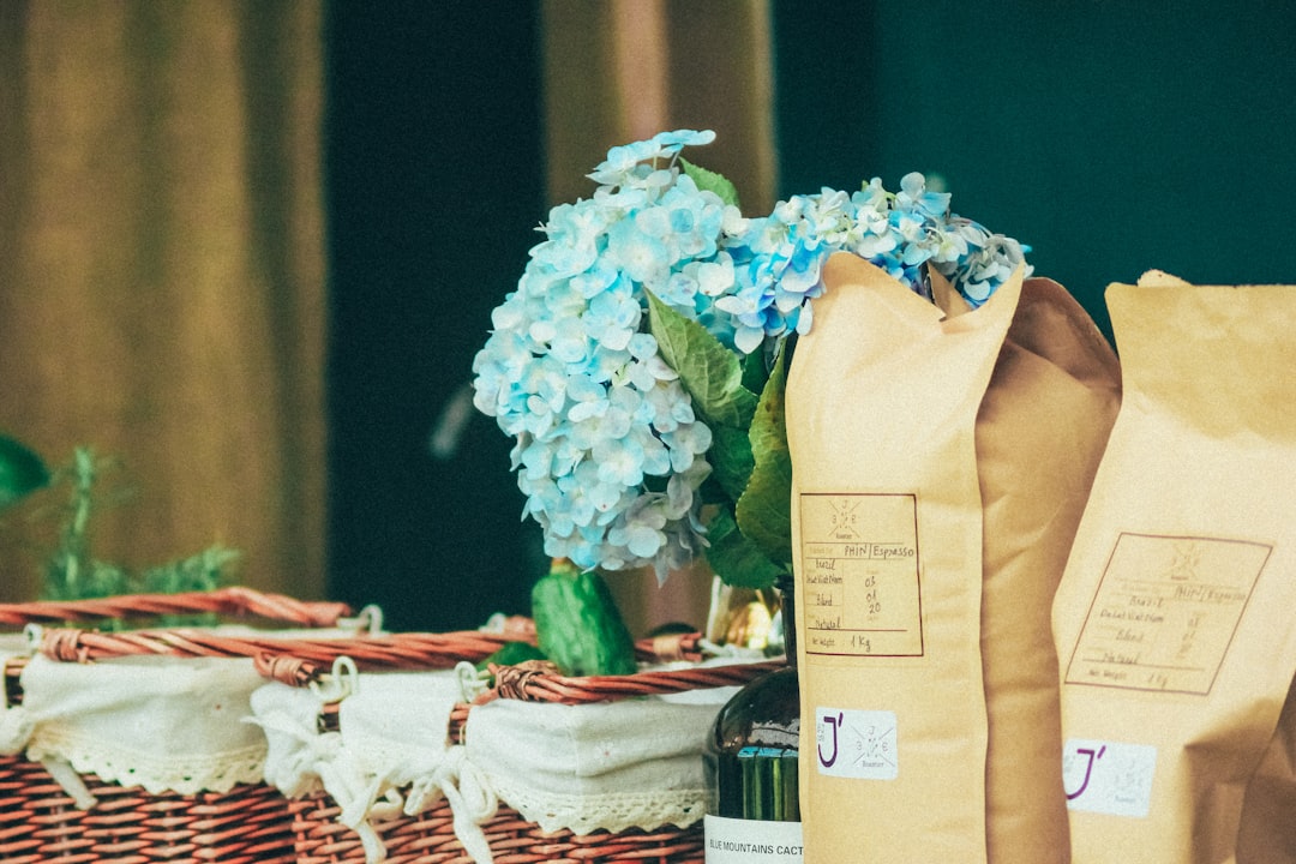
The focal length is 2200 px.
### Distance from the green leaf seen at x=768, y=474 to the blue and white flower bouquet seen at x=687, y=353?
0.3 ft

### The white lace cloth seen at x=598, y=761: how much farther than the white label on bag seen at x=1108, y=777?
1.1 ft

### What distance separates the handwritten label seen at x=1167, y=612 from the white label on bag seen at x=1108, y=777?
0.3 ft

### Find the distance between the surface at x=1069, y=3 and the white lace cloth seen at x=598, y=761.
2.8 ft

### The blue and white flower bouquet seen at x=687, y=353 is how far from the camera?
4.6 ft

